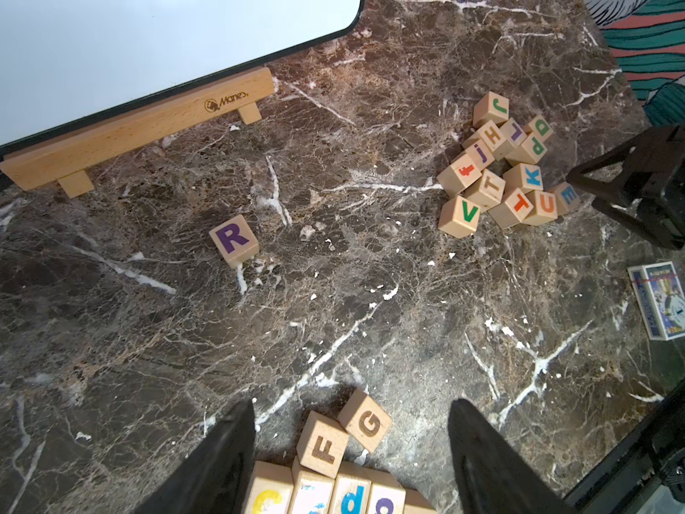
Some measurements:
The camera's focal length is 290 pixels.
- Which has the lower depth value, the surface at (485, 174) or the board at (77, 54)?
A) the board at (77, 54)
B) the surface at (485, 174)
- A) the board at (77, 54)
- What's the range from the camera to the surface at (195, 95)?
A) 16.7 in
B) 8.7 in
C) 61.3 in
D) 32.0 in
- B) 8.7 in
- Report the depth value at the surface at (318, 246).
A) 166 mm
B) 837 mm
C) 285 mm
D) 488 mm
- C) 285 mm
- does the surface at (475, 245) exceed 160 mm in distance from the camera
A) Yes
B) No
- A) Yes
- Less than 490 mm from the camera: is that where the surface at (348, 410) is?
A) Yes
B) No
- A) Yes
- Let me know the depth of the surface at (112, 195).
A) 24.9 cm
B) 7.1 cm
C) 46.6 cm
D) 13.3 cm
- A) 24.9 cm
